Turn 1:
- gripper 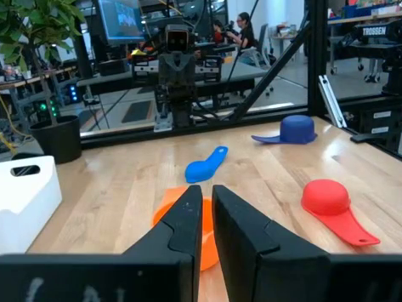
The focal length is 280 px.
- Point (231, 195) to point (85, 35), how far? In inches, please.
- Around 49.2 inches
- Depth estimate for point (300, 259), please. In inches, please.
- Around 1.8 inches
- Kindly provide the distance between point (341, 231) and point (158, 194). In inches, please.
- Around 11.0 inches
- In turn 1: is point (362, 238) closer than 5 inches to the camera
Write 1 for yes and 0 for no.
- 0
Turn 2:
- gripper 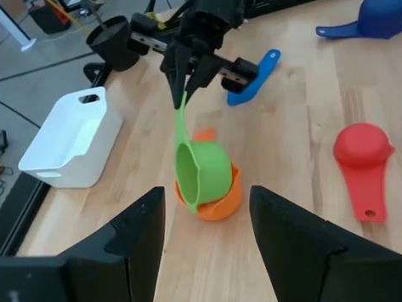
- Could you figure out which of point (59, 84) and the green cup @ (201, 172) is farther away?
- Point (59, 84)
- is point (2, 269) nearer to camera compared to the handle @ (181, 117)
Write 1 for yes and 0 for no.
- 1
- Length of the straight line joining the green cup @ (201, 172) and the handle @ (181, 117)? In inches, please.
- Around 2.9 inches
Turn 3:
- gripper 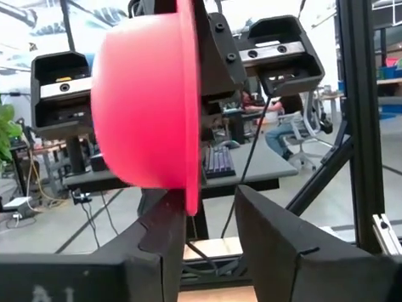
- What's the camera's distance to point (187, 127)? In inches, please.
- Around 3.3 inches
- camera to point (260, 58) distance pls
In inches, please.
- Around 7.1 inches
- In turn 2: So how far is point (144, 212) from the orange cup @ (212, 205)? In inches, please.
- Around 10.3 inches
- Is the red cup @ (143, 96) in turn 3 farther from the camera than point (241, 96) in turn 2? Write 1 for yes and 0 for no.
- 0
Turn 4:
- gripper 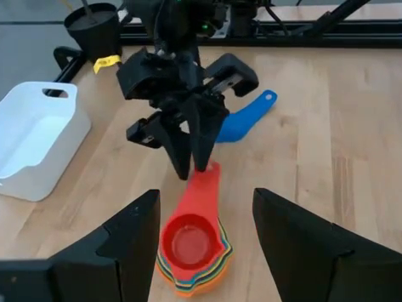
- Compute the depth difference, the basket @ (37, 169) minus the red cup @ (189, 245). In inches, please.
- Around 3.4 inches
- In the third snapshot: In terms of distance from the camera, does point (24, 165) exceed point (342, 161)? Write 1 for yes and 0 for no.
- 1
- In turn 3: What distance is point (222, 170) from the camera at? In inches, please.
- Around 37.1 inches
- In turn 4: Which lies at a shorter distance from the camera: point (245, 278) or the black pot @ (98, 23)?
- Point (245, 278)
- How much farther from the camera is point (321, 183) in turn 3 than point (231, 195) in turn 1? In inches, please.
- 14.1 inches
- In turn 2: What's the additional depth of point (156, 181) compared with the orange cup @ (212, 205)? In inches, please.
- Around 4.5 inches
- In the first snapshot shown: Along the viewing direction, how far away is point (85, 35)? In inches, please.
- Around 44.3 inches
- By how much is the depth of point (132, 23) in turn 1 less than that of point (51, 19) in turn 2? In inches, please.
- 107.9 inches
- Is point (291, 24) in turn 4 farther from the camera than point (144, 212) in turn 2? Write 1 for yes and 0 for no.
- 1
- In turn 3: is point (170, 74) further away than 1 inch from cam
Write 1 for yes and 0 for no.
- 1
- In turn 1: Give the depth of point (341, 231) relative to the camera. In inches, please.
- Around 13.1 inches
